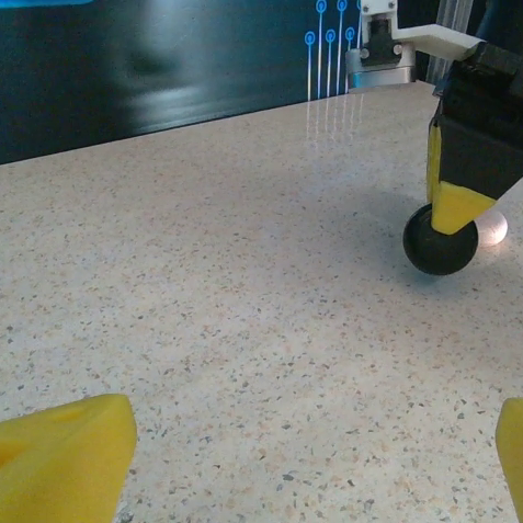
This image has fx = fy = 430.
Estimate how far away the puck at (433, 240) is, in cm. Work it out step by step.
True size ≈ 4.8 cm
Opposite edges: (405, 229), (473, 257)
Size in pixels = √((473 - 405)² + (257 - 229)²) = 74 px
Distance from the camera = focal length · true size / size in pixels = 430 · 4.8 / 74 = 27.9 cm
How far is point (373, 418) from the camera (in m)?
0.226
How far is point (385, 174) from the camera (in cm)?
45.5
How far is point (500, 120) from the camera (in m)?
0.241
